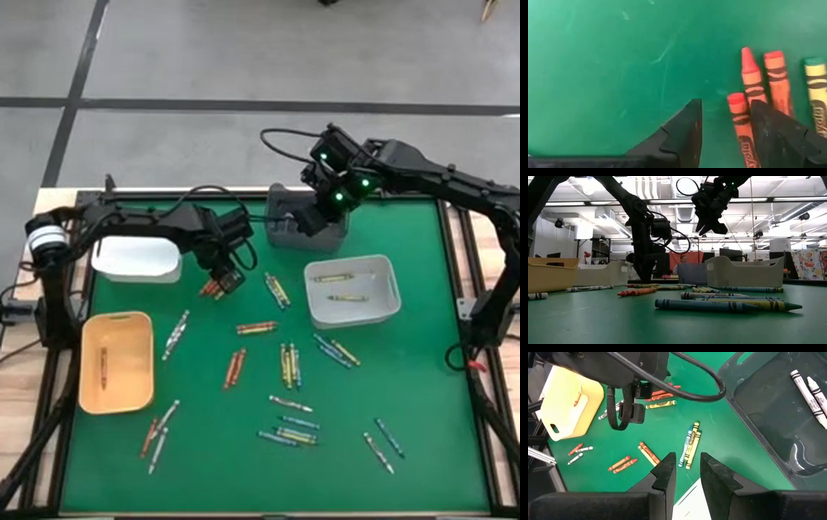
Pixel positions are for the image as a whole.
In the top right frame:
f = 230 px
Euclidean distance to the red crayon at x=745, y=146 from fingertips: 2.3 centimeters.
